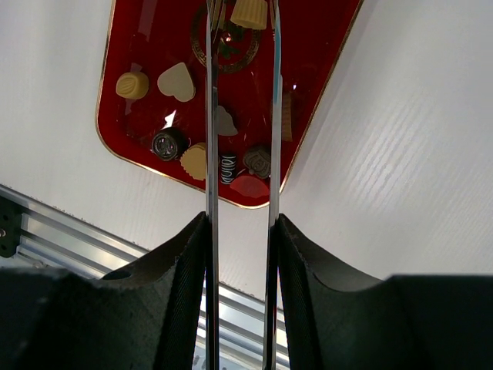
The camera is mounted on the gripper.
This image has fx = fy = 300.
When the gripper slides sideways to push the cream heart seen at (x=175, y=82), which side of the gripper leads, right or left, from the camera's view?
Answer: Left.
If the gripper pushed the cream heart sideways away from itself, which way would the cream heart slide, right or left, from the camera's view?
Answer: Left.
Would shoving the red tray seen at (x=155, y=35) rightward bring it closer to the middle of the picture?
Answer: Yes.
